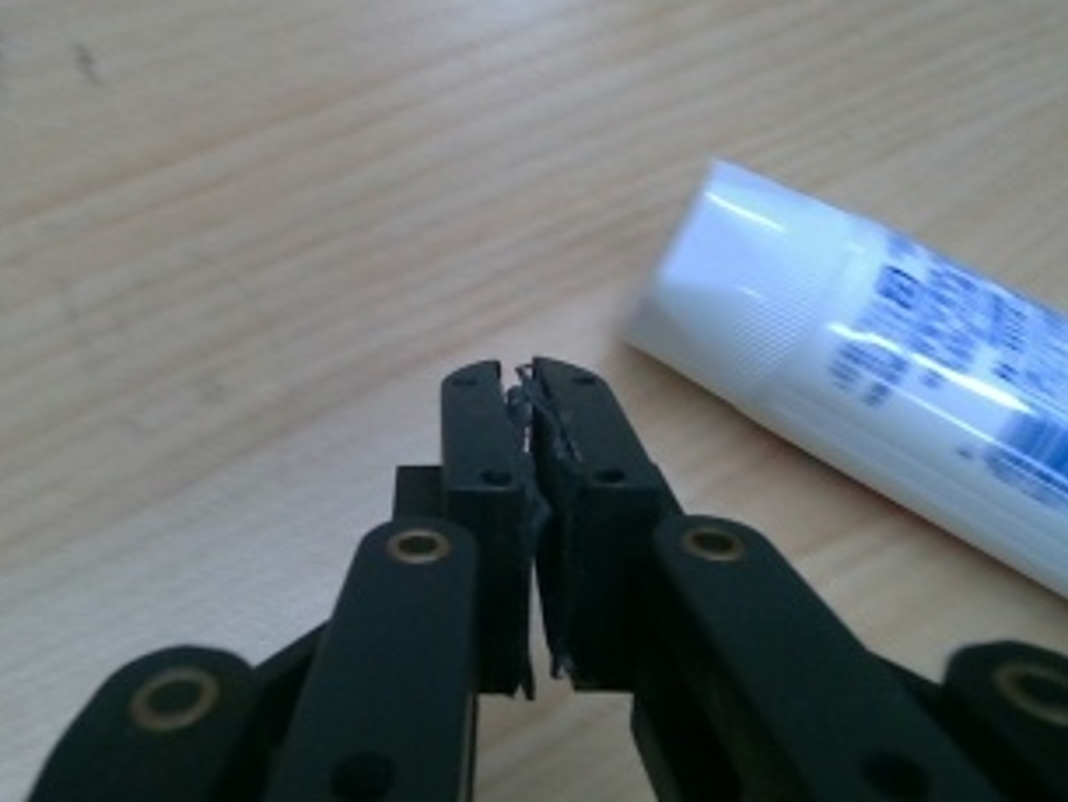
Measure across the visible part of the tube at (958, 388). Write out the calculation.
True span ≈ 3.7 cm
Edges: (897, 497), (1011, 297)
Apparent span = √((1011 - 897)² + (497 - 297)²) = 230 px
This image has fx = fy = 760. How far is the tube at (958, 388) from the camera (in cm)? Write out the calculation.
Depth = focal length · true span / apparent span = 760 · 3.7 / 230 = 12.2 cm
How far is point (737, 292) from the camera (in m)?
0.122
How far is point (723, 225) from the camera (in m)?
0.123
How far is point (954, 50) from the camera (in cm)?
19.9
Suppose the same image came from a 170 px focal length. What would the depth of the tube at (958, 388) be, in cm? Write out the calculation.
Depth = focal length · true span / apparent span = 170 · 3.7 / 230 = 2.7 cm
